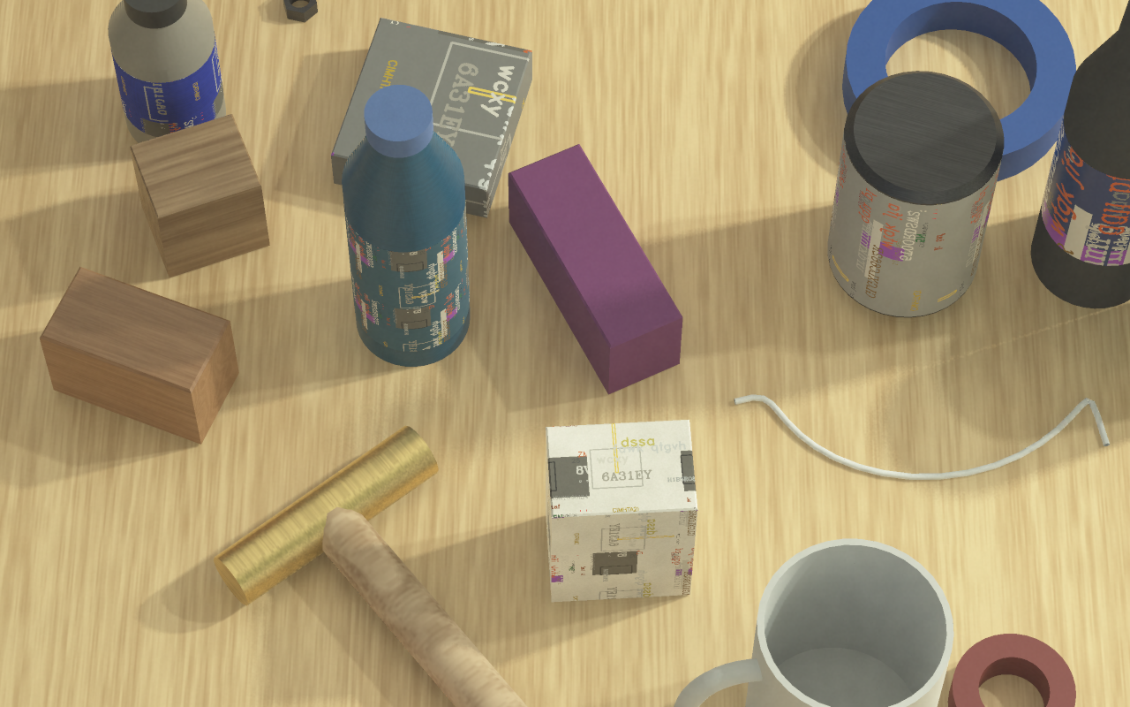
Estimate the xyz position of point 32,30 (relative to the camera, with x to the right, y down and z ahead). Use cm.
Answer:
(-27.3, -16.5, 162.7)

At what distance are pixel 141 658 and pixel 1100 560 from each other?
1.462ft

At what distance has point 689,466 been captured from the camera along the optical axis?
1404 millimetres

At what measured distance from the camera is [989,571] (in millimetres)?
1476

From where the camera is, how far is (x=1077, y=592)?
147.1 centimetres

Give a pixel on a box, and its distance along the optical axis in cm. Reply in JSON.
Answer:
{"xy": [620, 510], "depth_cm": 139.3}

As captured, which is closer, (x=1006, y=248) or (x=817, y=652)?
(x=817, y=652)

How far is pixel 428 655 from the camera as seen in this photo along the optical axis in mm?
1430

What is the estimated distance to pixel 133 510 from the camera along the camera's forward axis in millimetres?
1490

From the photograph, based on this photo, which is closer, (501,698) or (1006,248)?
(501,698)

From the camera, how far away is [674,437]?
4.630 ft

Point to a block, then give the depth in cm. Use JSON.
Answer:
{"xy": [200, 195], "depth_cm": 151.1}

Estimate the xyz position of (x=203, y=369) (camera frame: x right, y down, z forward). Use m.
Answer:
(-0.167, 0.008, 1.469)

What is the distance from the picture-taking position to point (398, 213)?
55.79 inches

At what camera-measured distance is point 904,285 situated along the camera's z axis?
1.514 metres

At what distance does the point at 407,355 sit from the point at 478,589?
12.4cm

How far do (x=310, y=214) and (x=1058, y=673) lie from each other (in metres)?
0.432
